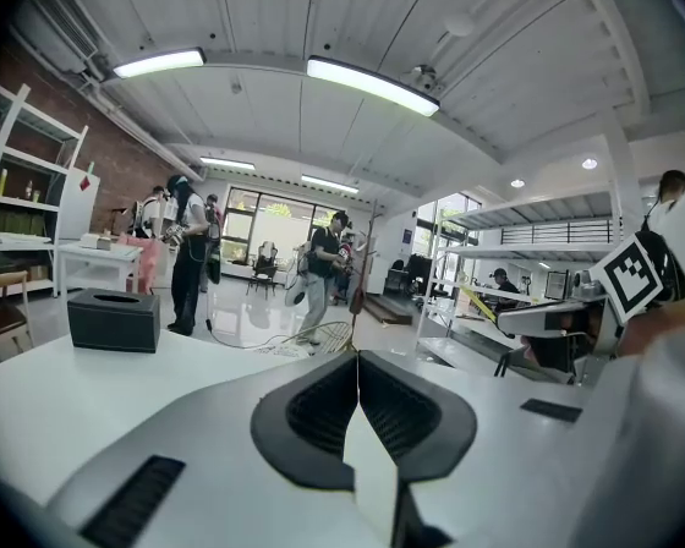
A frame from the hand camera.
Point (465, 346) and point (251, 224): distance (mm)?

5256

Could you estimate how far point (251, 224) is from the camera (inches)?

177

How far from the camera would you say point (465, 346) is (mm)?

2244

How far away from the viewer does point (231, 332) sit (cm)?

212

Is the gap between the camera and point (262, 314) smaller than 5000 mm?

Yep

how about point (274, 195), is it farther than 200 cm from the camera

Yep

